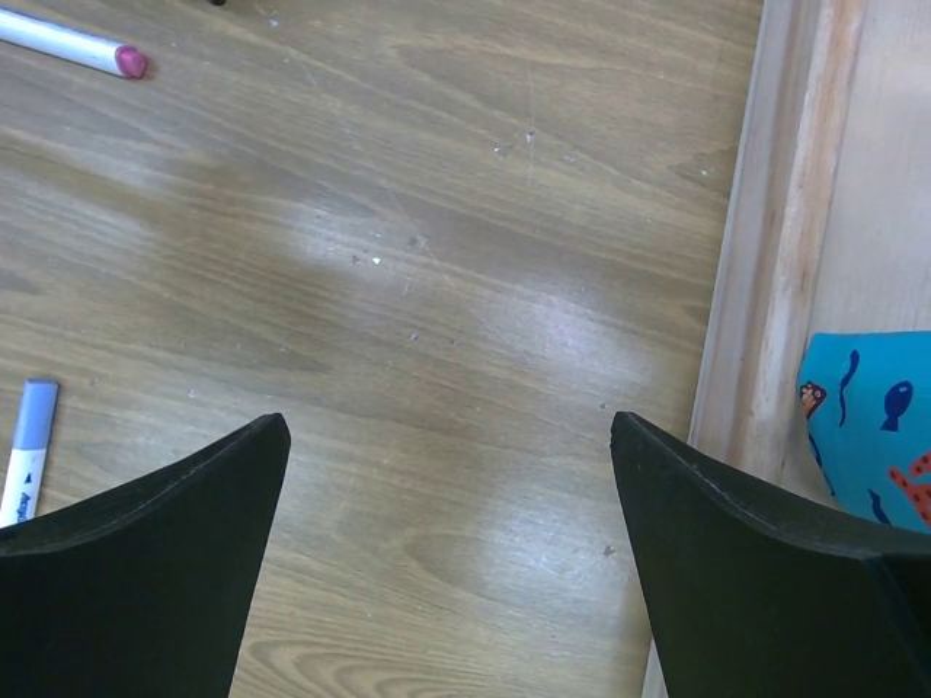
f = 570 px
How far away is the blue cap seen at [40, 393] from the hand's fingertips? (Unit: cm) Format: JSON
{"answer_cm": 21.0}
Is the gripper going to be short of the light-wood tray seen at [845, 105] even after moving 8 centimeters in the direction it points? Format: JSON
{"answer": true}
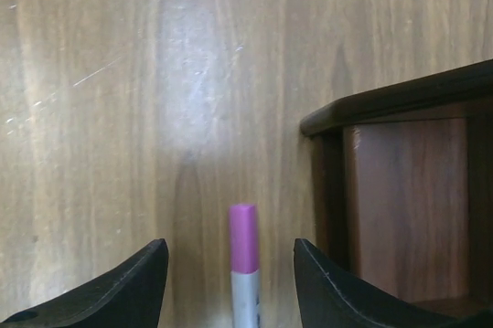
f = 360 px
How far away is the purple cap seen at [242, 214] from the hand's fingertips? (Unit: cm) Format: JSON
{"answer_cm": 1.8}
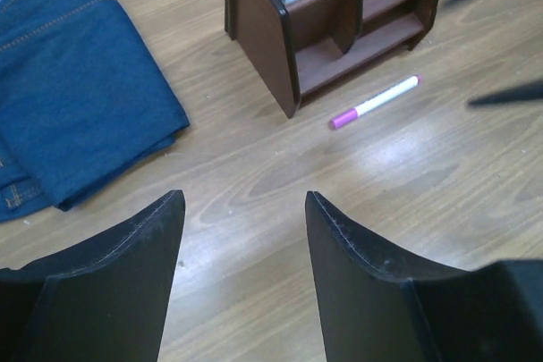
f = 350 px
How far away is the pink-capped marker seen at [412, 81] from the hand's fingertips? (Unit: cm) Format: JSON
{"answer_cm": 33.5}
